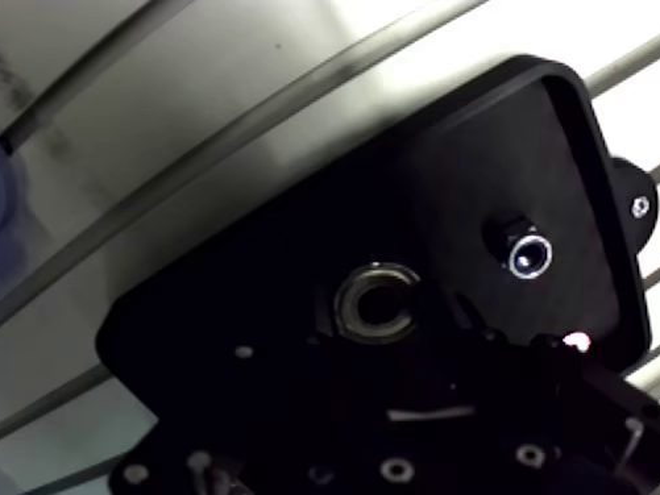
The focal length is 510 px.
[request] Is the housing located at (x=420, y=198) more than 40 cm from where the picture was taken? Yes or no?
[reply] No.
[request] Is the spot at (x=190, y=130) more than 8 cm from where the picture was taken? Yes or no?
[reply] Yes.
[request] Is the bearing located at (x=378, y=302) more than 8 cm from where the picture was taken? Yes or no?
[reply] Yes.
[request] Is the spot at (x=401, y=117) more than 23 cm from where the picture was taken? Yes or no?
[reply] No.
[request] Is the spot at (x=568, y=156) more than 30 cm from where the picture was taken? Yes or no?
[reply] No.
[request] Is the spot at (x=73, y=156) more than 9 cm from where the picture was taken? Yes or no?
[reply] Yes.
